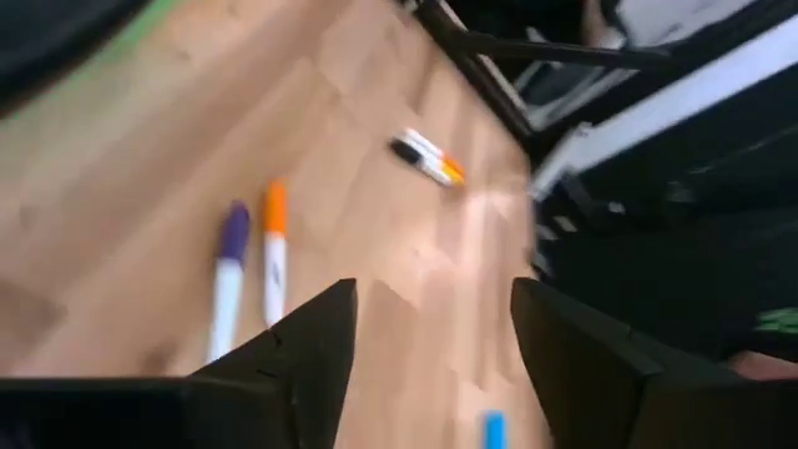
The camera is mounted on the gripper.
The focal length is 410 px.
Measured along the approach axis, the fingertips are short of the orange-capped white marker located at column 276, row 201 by 134 mm.
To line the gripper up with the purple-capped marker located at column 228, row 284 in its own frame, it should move 95 mm to the left and 38 mm down.
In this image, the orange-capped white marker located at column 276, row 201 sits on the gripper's left.
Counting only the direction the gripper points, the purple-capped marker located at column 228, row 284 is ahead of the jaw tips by 79 mm.
